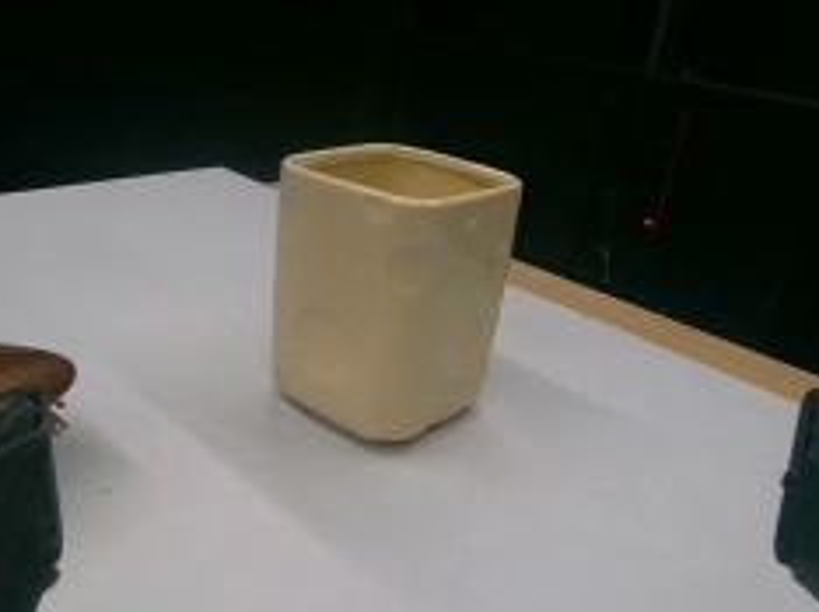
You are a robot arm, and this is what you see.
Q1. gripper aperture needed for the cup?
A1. About 10 centimeters.

